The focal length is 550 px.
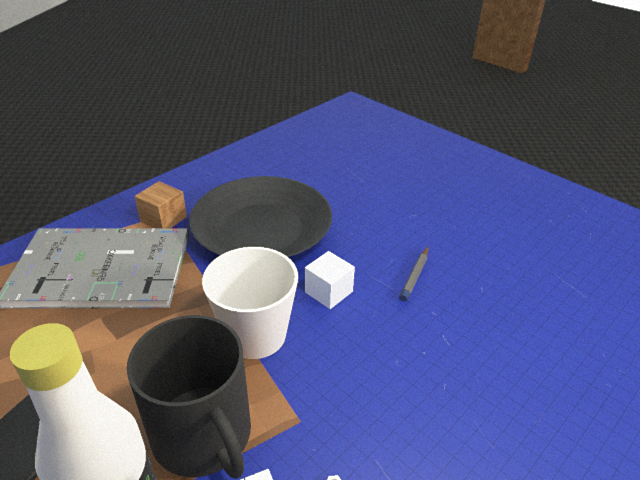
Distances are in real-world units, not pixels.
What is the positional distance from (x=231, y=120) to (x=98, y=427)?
7.949 ft

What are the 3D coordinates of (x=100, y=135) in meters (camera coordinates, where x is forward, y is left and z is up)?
(2.487, 0.985, 0.469)

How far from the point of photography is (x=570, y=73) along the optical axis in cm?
313.2

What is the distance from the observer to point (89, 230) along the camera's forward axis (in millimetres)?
701

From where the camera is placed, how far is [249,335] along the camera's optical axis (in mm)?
529

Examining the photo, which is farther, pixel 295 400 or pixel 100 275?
pixel 100 275

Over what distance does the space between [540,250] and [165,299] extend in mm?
464

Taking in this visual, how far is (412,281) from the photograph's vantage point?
642 mm

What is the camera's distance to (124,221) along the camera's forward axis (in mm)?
738

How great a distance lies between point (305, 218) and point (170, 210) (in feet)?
0.574

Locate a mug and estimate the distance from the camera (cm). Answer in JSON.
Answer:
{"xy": [186, 375], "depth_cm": 51.2}

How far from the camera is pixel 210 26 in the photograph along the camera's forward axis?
11.947 feet

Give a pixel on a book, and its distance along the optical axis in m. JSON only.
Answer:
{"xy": [97, 269], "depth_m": 0.644}

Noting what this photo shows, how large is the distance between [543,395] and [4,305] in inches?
22.60

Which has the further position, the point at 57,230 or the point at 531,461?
the point at 57,230

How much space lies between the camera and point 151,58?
3.198m

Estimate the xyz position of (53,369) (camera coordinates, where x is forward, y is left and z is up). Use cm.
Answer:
(27.1, 13.1, -6.3)

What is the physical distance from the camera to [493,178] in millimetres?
835

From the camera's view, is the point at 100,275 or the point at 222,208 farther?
the point at 222,208
